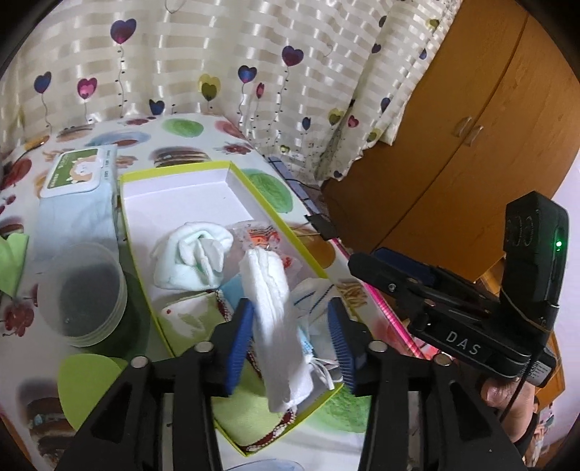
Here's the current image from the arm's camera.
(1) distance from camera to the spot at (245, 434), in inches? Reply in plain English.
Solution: Seen from the camera, the spot at (245, 434) lies at a depth of 3.8 inches.
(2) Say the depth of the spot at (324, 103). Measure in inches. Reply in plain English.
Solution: The spot at (324, 103) has a depth from the camera of 25.1 inches.
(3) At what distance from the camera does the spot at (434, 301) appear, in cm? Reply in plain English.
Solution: The spot at (434, 301) is at a depth of 10.6 centimeters.
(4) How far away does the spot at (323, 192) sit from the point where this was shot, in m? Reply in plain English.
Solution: The range from the camera to the spot at (323, 192) is 1.050 meters.
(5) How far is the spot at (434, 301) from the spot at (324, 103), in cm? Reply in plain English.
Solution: As the crow flies, the spot at (434, 301) to the spot at (324, 103) is 74.0 centimeters.
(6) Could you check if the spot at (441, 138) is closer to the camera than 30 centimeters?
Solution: no
